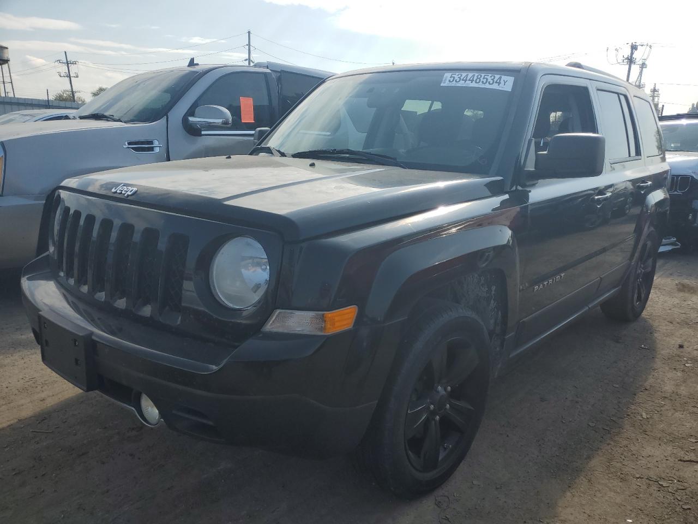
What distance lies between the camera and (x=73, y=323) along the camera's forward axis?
2301mm

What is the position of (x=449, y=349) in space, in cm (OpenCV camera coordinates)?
(43, 37, 251)

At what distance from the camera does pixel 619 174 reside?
3982 millimetres

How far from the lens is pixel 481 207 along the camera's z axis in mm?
2617

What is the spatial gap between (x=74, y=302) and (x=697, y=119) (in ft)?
33.0

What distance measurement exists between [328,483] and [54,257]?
163 cm

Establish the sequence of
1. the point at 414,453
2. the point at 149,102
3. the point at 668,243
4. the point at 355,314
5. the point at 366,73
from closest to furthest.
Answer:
the point at 355,314, the point at 414,453, the point at 366,73, the point at 149,102, the point at 668,243

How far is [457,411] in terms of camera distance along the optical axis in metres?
2.67

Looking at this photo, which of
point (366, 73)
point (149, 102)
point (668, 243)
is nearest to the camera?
point (366, 73)

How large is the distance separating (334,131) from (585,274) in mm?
1802

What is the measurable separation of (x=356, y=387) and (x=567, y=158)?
1587mm

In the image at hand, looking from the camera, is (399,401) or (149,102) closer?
(399,401)

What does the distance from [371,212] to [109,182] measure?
3.85ft

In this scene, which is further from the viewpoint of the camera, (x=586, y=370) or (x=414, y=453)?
(x=586, y=370)

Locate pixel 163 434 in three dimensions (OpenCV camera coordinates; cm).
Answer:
(-92, 86, 294)

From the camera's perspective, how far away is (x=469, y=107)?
3.13 metres

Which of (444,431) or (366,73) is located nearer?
(444,431)

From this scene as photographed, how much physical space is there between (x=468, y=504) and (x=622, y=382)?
1.87 meters

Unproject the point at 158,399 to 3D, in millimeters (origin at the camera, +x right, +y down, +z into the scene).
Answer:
(-661, 475, 2051)

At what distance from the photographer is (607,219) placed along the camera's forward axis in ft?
12.4

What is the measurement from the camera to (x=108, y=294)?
229 cm

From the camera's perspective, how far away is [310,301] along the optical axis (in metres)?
1.91

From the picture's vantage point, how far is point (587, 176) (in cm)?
295
